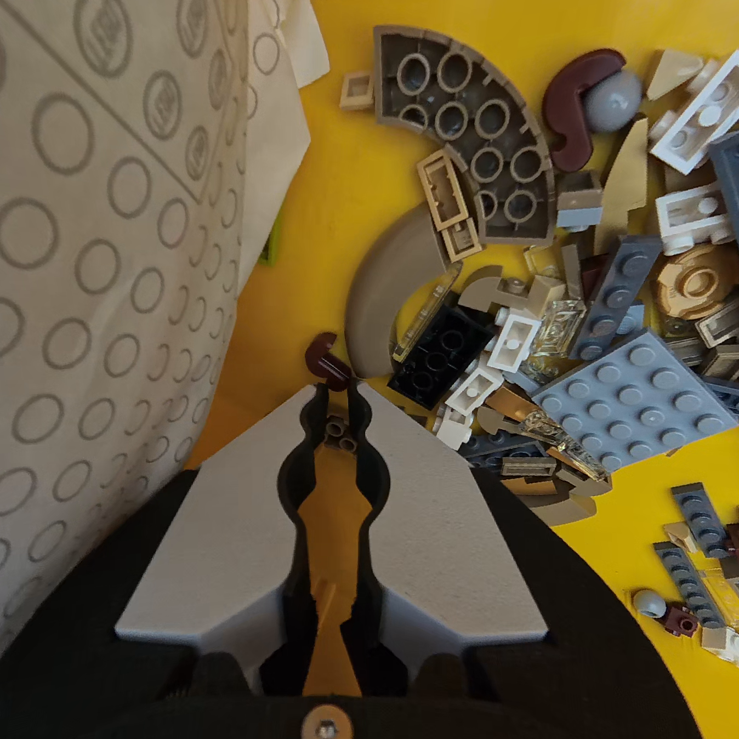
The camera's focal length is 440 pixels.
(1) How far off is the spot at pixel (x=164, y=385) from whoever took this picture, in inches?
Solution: 2.6in
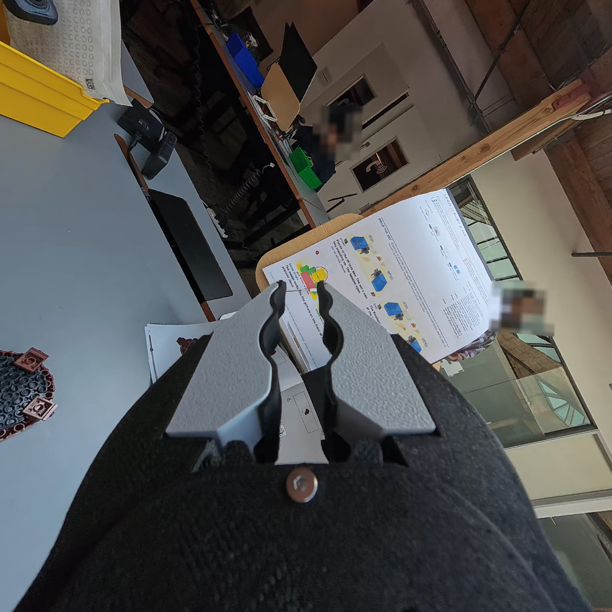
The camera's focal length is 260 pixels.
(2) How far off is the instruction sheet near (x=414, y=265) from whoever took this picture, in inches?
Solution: 18.0in
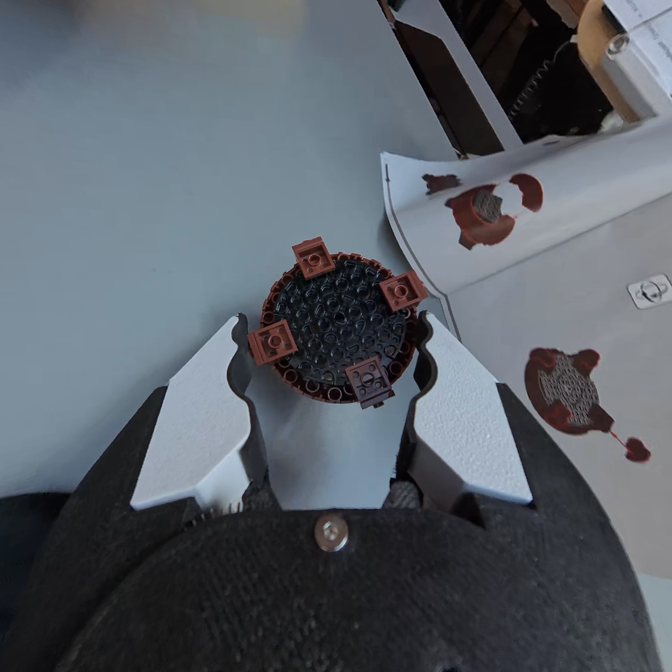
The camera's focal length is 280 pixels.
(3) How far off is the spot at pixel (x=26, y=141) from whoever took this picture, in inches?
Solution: 6.6in
